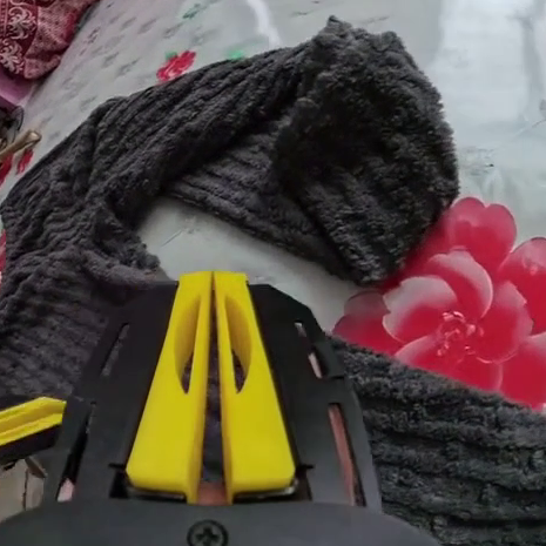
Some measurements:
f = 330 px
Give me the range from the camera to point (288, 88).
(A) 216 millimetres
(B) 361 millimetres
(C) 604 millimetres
B

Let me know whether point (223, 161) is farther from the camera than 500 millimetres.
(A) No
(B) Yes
A

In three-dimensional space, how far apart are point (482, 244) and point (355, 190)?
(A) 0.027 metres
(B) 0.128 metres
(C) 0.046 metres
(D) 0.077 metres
B

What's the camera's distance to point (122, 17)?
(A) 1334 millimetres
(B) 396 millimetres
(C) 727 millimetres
C

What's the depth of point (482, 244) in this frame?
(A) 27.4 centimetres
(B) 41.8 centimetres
A

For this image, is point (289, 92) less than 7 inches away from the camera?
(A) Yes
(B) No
B

